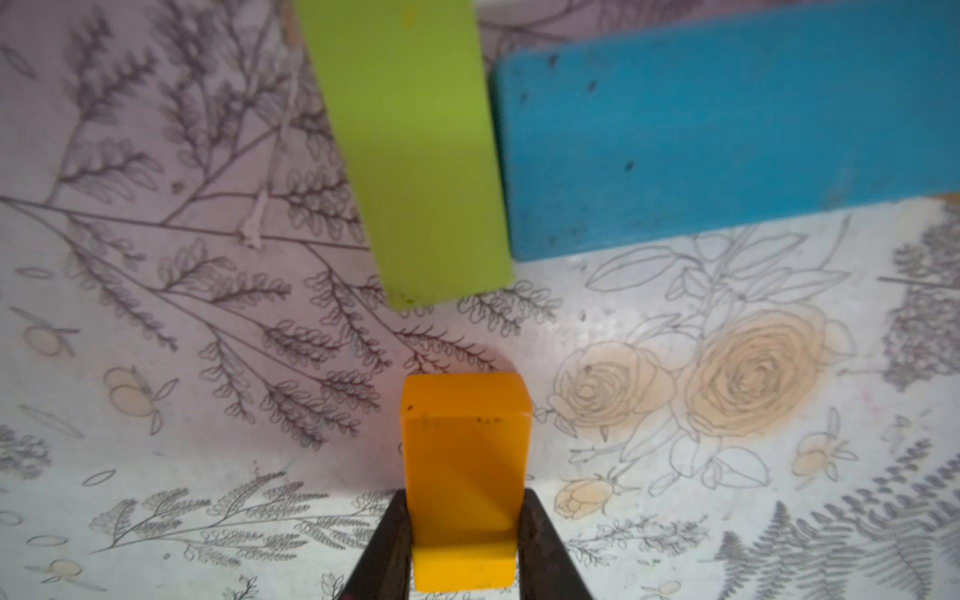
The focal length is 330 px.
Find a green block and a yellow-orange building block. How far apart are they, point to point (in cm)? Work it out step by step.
Green block: pixel (415, 155), depth ≈ 5.1 cm
Yellow-orange building block: pixel (465, 456), depth ≈ 7.4 cm
Difference in the image plane ≈ 5.3 cm
Depth difference = 7.4 - 5.1 = 2.3 cm
Distance = sqrt(difference in the image plane^2 + depth difference^2) = sqrt(5.3^2 + 2.3^2) = 5.8 cm
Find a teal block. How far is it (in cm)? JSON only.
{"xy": [728, 140], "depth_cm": 5.3}
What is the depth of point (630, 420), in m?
0.091
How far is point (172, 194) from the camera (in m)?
0.062
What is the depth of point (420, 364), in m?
0.079
